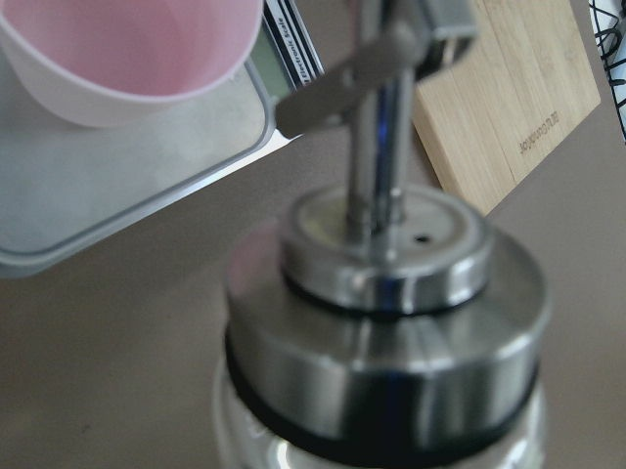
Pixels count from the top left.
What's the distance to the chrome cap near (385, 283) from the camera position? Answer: 134 millimeters.
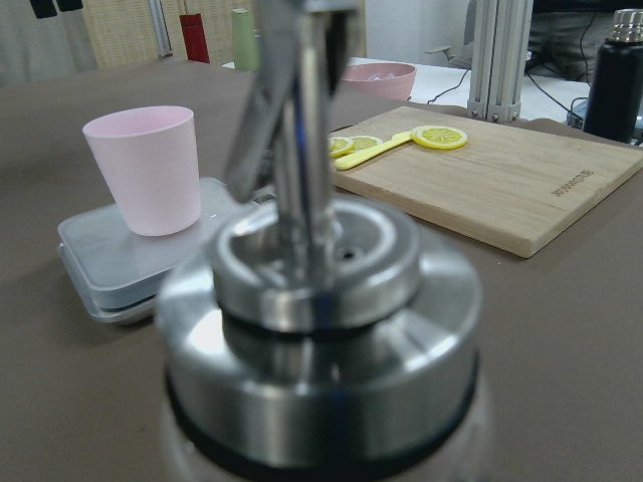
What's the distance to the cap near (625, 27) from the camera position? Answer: 640 millimeters.
